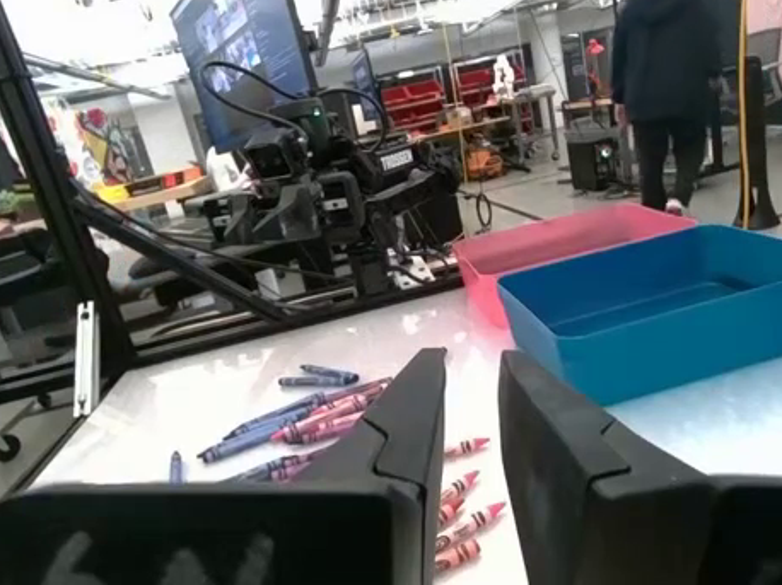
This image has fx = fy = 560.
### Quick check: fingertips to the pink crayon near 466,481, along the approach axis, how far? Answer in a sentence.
The axial distance from the jaws to the pink crayon near 466,481 is 21.8 centimeters.

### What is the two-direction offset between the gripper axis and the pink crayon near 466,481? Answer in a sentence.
The alignment correction needed for the pink crayon near 466,481 in the gripper's frame is 2.6 centimeters right and 21.3 centimeters down.

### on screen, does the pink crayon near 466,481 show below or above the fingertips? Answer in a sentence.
In the picture, the pink crayon near 466,481 is below the fingertips.

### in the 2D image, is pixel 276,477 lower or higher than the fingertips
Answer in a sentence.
Pixel 276,477 is lower in the 2D image.

